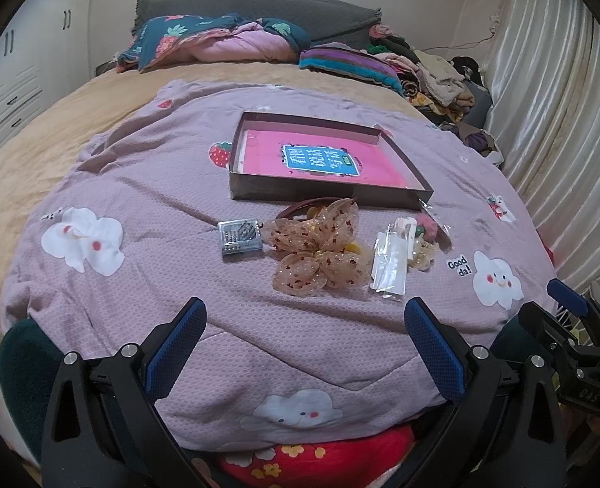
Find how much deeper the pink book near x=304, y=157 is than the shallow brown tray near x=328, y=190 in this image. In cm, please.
about 8cm
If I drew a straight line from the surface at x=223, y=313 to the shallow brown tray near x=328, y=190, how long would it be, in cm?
about 20cm
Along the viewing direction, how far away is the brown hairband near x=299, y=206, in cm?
about 29cm
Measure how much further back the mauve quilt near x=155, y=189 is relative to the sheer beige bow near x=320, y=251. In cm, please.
about 5cm
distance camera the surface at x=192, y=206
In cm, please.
about 27cm
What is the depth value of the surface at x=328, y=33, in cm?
about 144cm
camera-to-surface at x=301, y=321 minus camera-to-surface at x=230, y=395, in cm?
about 4cm
